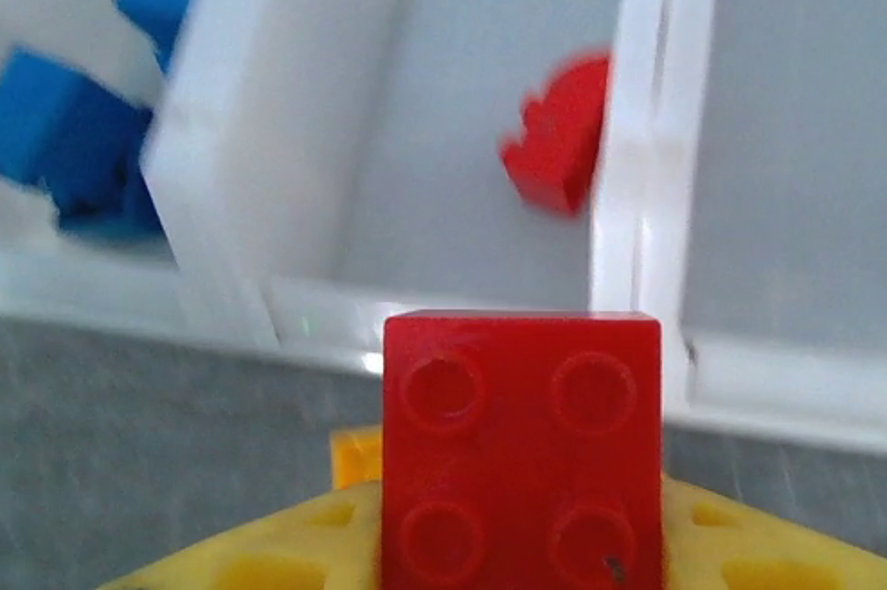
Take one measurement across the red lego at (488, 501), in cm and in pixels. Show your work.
Real size ~ 3.0 cm
Edges: (384, 501), (659, 501)
Apparent size = 659 - 384 = 275 px
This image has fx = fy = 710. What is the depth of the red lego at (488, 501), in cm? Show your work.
Distance from the camera = focal length * real size / apparent size = 710 * 3.0 / 275 = 7.7 cm
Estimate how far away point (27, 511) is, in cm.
25.2
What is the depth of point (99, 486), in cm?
24.9
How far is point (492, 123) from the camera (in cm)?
25.5
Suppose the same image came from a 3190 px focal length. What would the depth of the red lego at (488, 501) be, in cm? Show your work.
Distance from the camera = focal length * real size / apparent size = 3190 * 3.0 / 275 = 34.8 cm
